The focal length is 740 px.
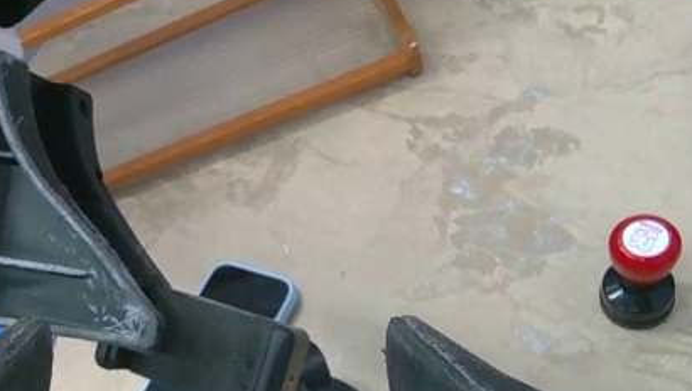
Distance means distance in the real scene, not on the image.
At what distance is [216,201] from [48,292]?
0.368 meters

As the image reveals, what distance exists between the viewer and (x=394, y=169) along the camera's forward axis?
596 millimetres

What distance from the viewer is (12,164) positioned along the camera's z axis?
0.253 meters

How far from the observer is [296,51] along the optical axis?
70.0 cm

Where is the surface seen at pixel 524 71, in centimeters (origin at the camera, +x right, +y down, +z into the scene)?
(13.8, -9.7, 62.3)

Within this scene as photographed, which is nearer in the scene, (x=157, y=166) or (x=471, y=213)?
(x=471, y=213)

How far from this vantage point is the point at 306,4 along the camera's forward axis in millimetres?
738

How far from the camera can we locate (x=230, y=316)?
0.263 meters

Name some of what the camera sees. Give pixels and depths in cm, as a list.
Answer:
- clamp (240, 353): 25.9 cm

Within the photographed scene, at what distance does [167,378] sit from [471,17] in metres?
0.496

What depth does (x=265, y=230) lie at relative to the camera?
0.588m

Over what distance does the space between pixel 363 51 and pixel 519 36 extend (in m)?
0.130

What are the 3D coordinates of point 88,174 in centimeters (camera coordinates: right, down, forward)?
(-10.6, -0.9, 29.1)

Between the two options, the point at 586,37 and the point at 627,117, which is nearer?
the point at 627,117

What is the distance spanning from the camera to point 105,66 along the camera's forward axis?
2.435ft

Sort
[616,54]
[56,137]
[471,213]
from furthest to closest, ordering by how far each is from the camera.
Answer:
1. [616,54]
2. [471,213]
3. [56,137]

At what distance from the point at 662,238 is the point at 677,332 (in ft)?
0.260

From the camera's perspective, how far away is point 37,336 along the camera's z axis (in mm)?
130
